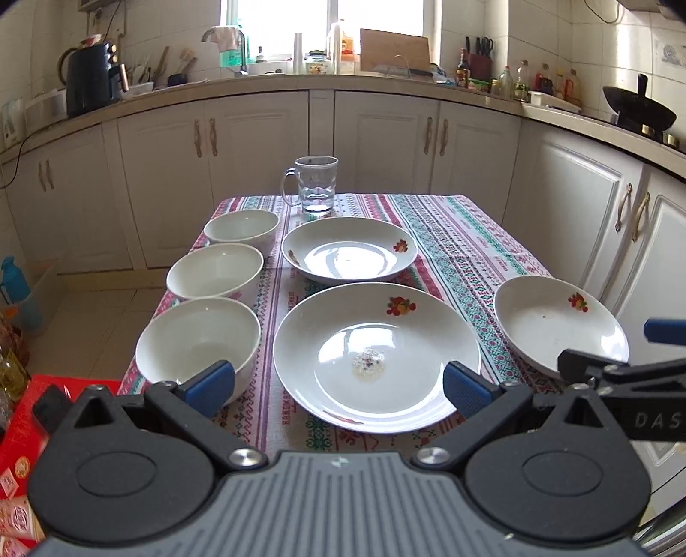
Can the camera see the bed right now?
No.
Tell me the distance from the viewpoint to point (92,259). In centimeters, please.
Approx. 119.8 cm.
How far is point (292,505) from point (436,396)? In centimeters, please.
Approx. 23.7 cm.
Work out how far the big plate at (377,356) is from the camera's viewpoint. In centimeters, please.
Approx. 30.1 cm.
